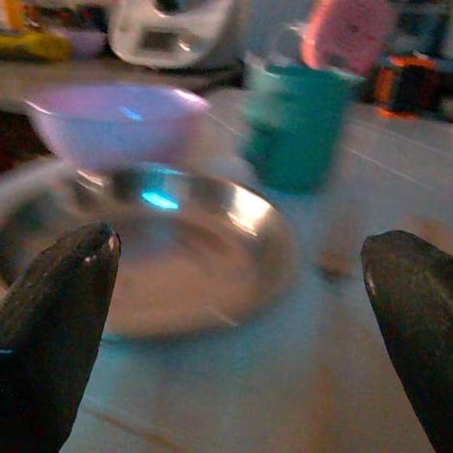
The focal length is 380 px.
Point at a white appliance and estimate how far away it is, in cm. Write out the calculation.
Position in the image: (154, 33)
Edge pixels: (109, 34), (240, 34)
Size in the image = 240 - 109 = 131 px
Real size ≈ 29.7 cm
Depth = focal length × real size / size in the image = 380 × 29.7 / 131 = 86.2 cm
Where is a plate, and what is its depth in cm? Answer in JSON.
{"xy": [209, 249], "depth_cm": 22.4}
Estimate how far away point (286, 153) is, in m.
0.288
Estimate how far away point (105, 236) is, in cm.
9.3
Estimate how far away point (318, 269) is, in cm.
21.1
